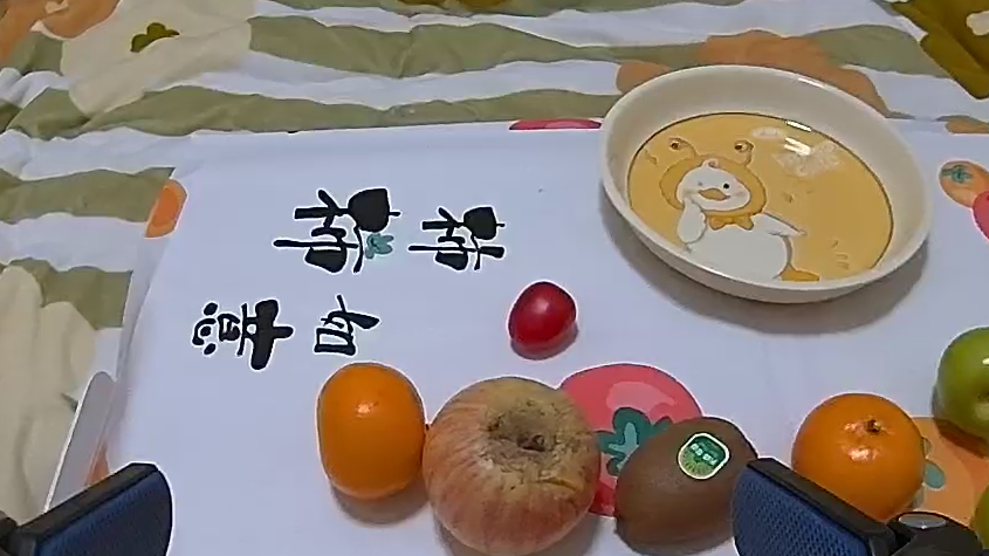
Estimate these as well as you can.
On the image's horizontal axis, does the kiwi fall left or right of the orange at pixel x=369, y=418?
right

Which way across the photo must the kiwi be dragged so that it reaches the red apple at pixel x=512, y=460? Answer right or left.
left

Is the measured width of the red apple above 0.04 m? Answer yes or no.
yes

